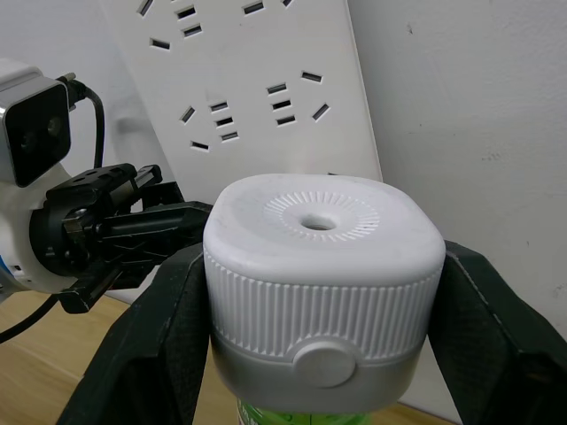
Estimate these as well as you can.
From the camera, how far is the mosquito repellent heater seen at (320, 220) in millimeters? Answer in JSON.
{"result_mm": 94}
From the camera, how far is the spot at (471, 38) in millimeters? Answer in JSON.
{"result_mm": 148}
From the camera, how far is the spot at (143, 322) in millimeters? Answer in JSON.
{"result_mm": 62}
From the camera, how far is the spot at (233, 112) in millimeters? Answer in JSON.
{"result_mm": 138}
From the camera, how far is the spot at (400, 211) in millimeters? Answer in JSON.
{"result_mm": 93}
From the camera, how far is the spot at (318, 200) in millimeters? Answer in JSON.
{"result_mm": 102}
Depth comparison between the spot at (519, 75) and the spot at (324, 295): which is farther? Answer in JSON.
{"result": "spot at (519, 75)"}
